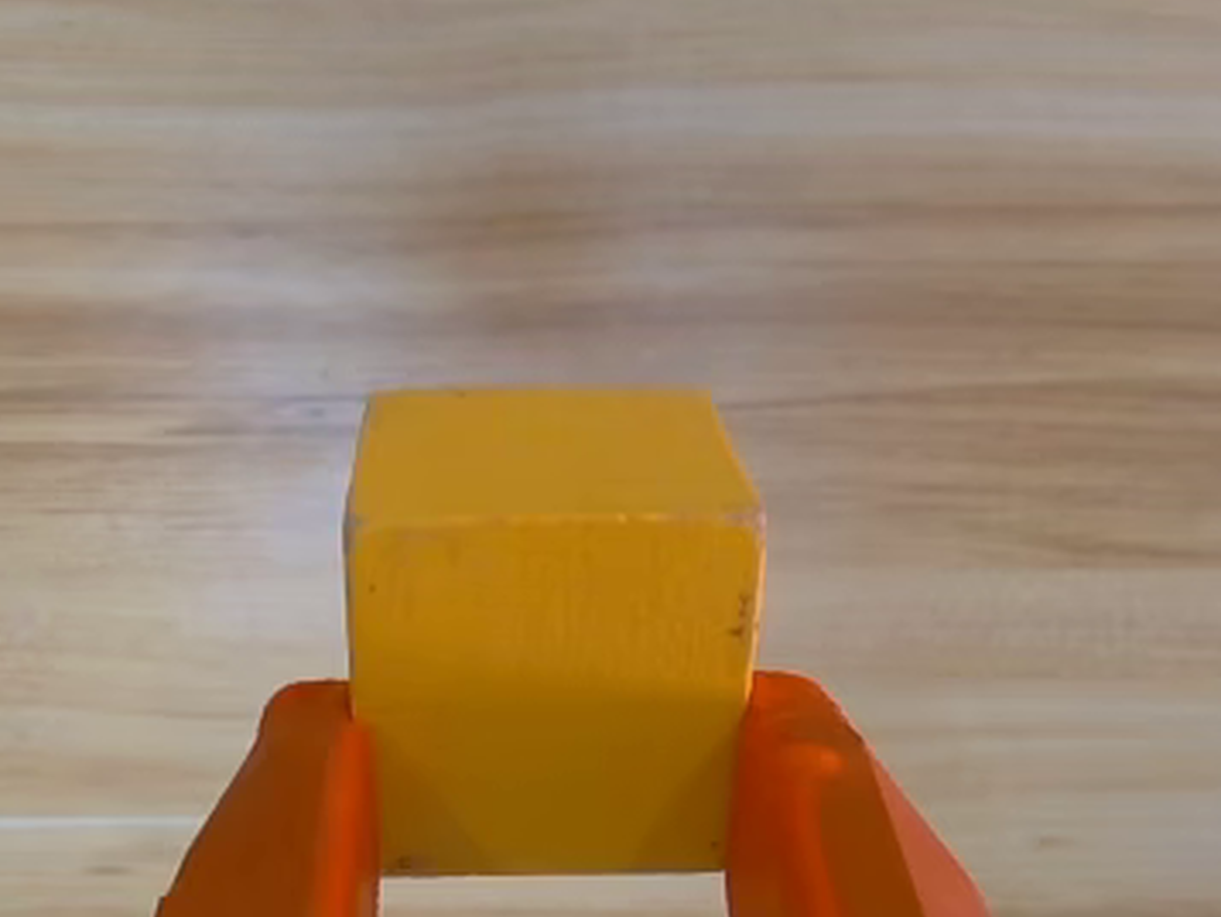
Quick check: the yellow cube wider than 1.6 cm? yes
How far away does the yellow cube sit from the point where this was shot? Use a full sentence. From the lens, the yellow cube is about 12.5 cm away.
